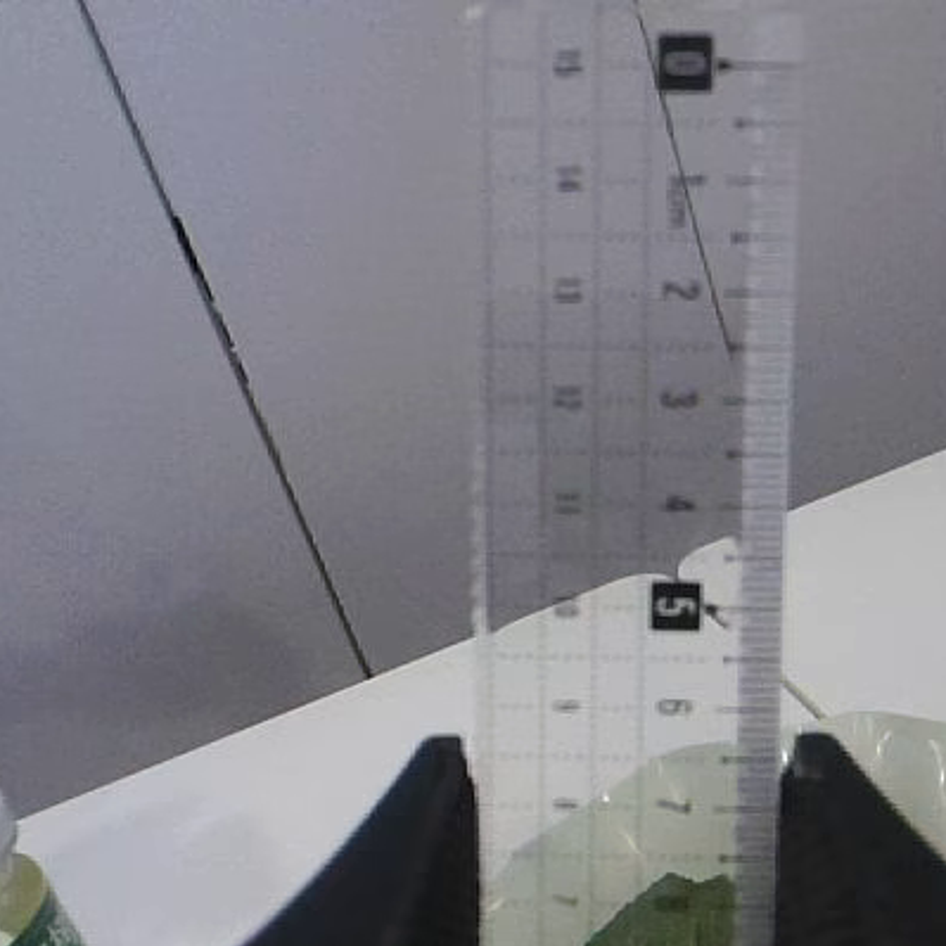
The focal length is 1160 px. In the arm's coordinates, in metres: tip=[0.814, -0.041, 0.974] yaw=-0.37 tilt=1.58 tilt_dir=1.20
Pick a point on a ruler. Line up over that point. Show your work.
Ruler: at (631, 430)
Going straight down, the gripper lands at: (621, 767)
Offset right in the picture ≈ 0.008 m
Offset up in the picture ≈ 0.011 m
Picture right, in the arm's axes = (cos(yaw), sin(yaw)) = (cos(-0.37), sin(-0.37)) = (0.932, -0.362)
Picture up, in the arm's axes = (-sin(yaw), cos(yaw)) = (0.362, 0.932)
Move = offset right × picture right + offset up × picture up = 0.008 × (0.932, -0.362) + 0.011 × (0.362, 0.932) = (0.011, 0.007) m
Goal = tip + move = (0.814, -0.041) + (0.011, 0.007) = (0.825, -0.034) m
Distance to move = √(0.011² + 0.007²) = 0.013 m
Lined up before the move (within 0.02 m)? 0.013 < 0.02, so yes
